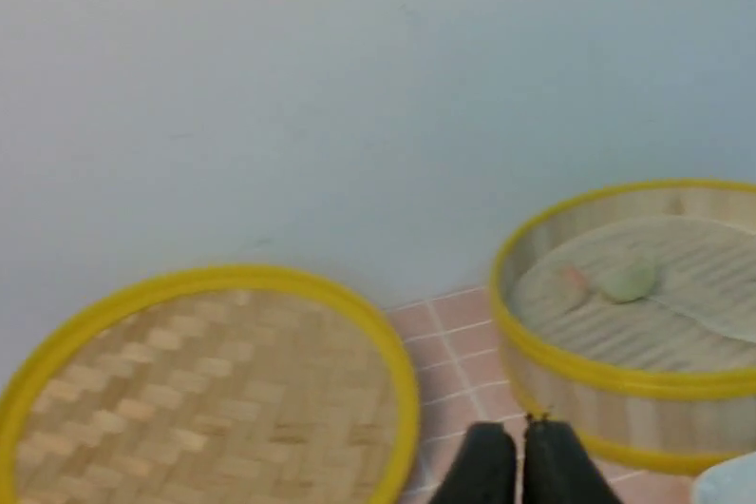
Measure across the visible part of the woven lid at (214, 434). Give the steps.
True size ≈ 24.5 cm
Opposite edges: (16, 434), (415, 434)
Size in pixels = 415 − 16 = 399 px
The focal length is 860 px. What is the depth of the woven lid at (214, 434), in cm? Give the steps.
Depth = focal length × true size ÷ size in pixels = 860 × 24.5 ÷ 399 = 52.8 cm
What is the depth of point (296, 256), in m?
0.656
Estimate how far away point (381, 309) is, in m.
0.702
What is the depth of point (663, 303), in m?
0.613
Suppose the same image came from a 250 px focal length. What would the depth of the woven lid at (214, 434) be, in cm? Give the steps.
Depth = focal length × true size ÷ size in pixels = 250 × 24.5 ÷ 399 = 15.4 cm
